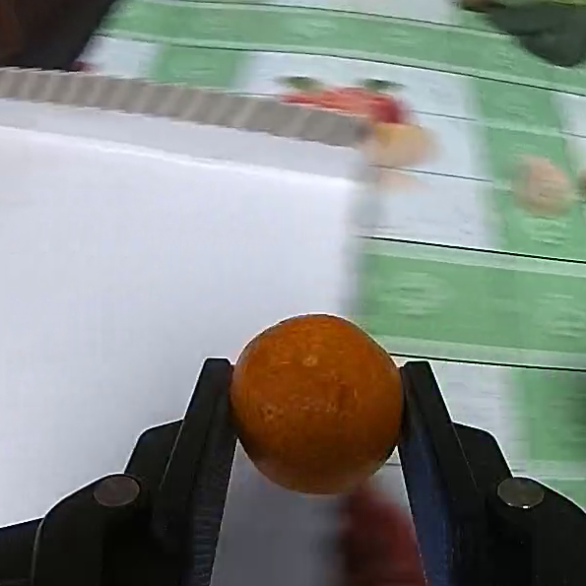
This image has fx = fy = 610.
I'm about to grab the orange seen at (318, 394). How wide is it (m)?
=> 0.031 metres.
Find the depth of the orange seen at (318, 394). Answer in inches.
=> 3.9 inches.
